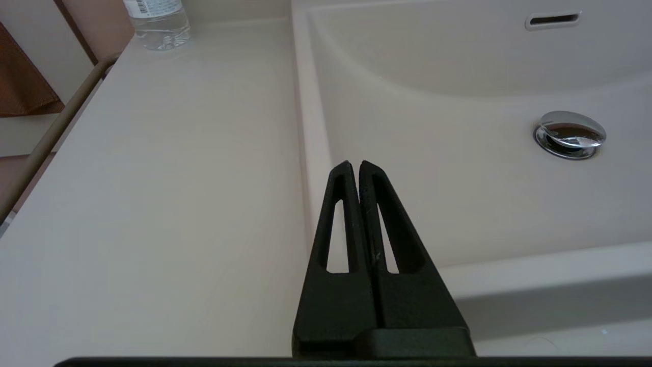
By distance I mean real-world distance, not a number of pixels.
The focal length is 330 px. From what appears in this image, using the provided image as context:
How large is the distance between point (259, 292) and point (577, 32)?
0.467m

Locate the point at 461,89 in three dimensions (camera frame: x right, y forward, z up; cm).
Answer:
(17.3, 41.9, 12.8)

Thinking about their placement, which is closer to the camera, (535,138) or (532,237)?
(532,237)

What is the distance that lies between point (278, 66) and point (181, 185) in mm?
202

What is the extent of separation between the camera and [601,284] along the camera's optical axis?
0.145m

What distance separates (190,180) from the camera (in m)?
0.284

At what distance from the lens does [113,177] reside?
0.290 metres

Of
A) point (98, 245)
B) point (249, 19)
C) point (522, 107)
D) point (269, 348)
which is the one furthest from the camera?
point (249, 19)

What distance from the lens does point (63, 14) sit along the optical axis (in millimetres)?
467

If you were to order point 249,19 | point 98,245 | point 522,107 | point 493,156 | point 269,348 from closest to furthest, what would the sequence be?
point 269,348 → point 98,245 → point 493,156 → point 522,107 → point 249,19

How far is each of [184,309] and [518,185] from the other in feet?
1.075

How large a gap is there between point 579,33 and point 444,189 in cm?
27.2

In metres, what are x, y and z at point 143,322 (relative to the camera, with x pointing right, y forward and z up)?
(-0.117, 0.207, -0.085)

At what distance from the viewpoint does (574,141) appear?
0.360 metres

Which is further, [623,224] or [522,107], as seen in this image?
[522,107]

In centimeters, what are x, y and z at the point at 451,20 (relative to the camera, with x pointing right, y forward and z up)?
(14.5, 37.8, 19.7)

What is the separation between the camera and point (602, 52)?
1.312ft

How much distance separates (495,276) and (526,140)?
0.309 meters

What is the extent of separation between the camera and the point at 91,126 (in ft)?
1.110

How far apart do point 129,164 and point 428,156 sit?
301mm

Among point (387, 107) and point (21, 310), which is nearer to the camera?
point (21, 310)

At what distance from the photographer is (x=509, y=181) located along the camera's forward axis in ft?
1.118

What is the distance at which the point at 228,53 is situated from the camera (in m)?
0.426
